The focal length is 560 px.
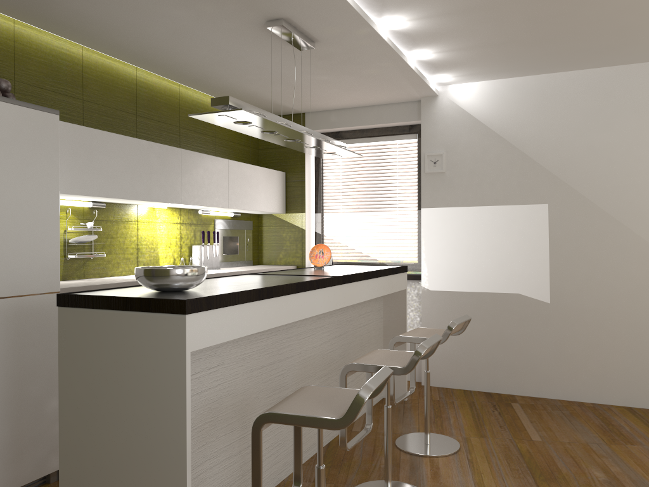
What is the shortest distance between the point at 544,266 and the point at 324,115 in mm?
2584

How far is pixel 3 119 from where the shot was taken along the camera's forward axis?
2854mm

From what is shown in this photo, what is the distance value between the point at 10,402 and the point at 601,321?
4250 millimetres

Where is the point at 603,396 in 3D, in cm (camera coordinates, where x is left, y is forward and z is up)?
(-228, 460, -125)

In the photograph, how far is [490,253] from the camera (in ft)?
16.3

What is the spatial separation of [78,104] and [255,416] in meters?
2.47

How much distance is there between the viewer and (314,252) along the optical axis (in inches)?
171

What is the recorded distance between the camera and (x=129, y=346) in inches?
85.4

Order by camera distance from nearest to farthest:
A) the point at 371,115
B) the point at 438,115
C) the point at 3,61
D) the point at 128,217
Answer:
the point at 3,61
the point at 128,217
the point at 438,115
the point at 371,115

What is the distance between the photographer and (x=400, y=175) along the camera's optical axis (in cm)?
560

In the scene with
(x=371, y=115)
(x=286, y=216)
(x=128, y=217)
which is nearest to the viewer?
(x=128, y=217)

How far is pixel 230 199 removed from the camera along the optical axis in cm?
496

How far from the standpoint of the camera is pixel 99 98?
4032mm

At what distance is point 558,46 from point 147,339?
3.56 metres

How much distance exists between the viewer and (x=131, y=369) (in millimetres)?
2165

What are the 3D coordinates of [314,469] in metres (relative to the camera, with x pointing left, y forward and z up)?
(0.06, 3.31, -1.33)

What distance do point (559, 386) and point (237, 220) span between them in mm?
3319

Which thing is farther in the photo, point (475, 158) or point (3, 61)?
point (475, 158)

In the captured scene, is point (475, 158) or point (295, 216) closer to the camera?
point (475, 158)

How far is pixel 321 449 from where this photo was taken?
2138 mm

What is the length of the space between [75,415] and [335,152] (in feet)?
8.30

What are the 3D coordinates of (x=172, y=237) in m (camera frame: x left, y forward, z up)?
(1.29, 4.75, 0.05)

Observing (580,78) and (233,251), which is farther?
(233,251)
